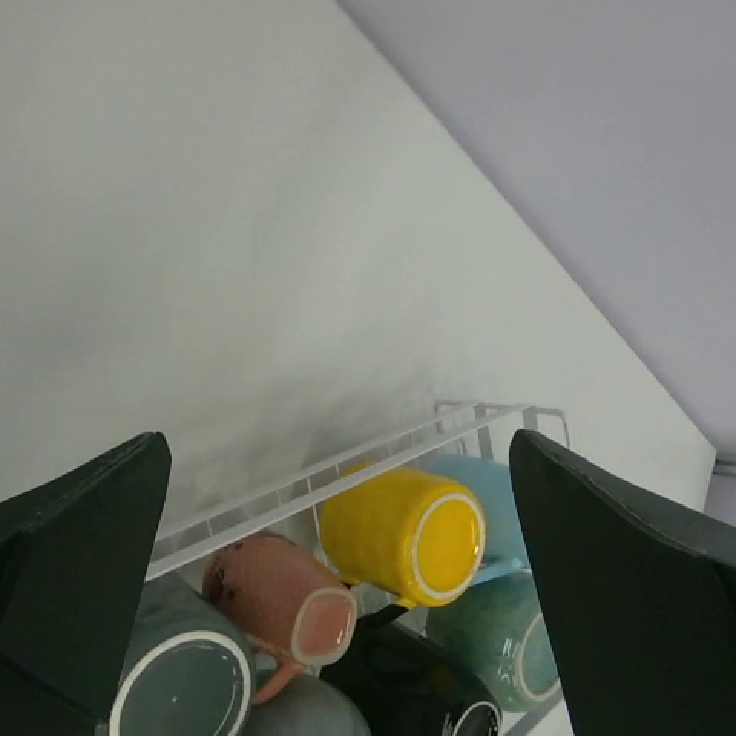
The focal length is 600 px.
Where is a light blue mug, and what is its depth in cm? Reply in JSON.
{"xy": [483, 476], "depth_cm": 44.8}
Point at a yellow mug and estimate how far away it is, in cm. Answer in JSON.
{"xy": [405, 532], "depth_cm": 36.8}
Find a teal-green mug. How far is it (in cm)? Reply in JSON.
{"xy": [494, 627], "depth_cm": 44.2}
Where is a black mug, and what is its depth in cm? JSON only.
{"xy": [408, 686], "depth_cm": 38.5}
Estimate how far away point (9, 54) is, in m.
0.352
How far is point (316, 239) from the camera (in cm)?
48.2
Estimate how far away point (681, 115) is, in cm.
46.7
